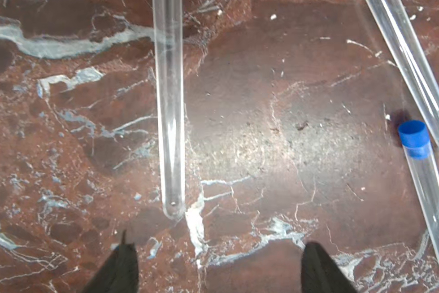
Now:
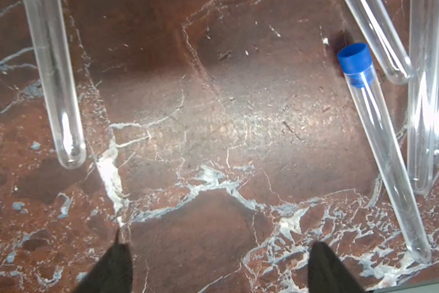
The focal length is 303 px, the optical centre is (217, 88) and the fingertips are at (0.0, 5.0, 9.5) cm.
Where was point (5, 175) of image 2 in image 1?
[108, 220]
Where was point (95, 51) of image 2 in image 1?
[197, 121]
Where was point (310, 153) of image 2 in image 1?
[367, 210]
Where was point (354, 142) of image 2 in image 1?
[407, 203]
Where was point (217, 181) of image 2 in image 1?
[285, 231]
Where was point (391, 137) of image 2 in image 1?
out of view
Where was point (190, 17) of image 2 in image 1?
[277, 96]
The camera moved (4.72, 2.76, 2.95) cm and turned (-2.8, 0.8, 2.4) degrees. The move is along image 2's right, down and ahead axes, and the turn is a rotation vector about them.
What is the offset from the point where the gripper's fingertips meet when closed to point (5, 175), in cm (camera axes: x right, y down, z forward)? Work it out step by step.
Same point in image 1: (108, 220)
Lens distortion: small
Without the rotation = (108, 220) rotated by (2.8, -0.8, -2.4) degrees = (111, 208)
Shift in x = 111 − 5 = 106 px
Pixels from centre = 111 − 217 = -106 px
Depth = (focal length × move right − pixels from centre × move ahead) ÷ shift = (303 × 4.72 − (-106) × 2.95) ÷ 106 = (1430.16 − (-312.7)) ÷ 106 = 1742.86 ÷ 106 = 16.4 cm
Right of the camera ≈ -11.6 cm
Down from the camera ≈ 4.4 cm
From the fingertips = (right, down, depth) − fingertips = (-11.6, 4.4, 16.4) − (0.0, 5.0, 9.5) = (-11.6, -0.6, 6.9) cm
Is that point where the fingertips would close? no
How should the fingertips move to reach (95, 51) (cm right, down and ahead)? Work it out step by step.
Same point in image 1: (197, 121)
Lens distortion: small
Without the rotation = (197, 121) rotated by (2.8, -0.8, -2.4) degrees = (194, 107)
Shift in x = 194 − 95 = 99 px
Pixels from centre = 194 − 217 = -23 px
Depth = (focal length × move right − pixels from centre × move ahead) ÷ shift = (303 × 4.72 − (-23) × 2.95) ÷ 99 = (1430.16 − (-67.85)) ÷ 99 = 1498.01 ÷ 99 = 15.1 cm
Right of the camera ≈ -6.2 cm
Down from the camera ≈ -1.7 cm
From the fingertips = (right, down, depth) − fingertips = (-6.2, -1.7, 15.1) − (0.0, 5.0, 9.5) = (-6.2, -6.7, 5.6) cm
Is that point where the fingertips would close? no
